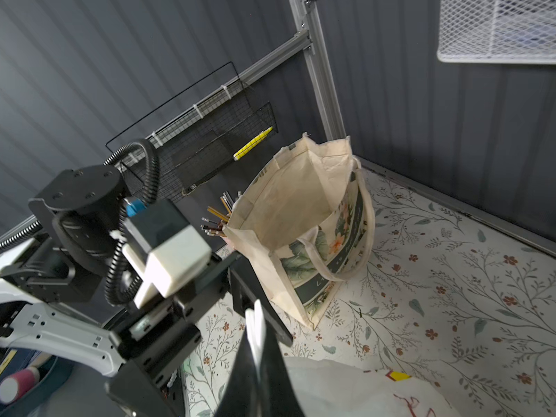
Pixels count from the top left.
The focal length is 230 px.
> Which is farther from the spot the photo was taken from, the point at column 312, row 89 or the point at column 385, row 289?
point at column 312, row 89
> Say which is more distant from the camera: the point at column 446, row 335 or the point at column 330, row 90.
point at column 330, row 90
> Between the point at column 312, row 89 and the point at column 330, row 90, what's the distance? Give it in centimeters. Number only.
5.4
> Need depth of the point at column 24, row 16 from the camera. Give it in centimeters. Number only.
39.3
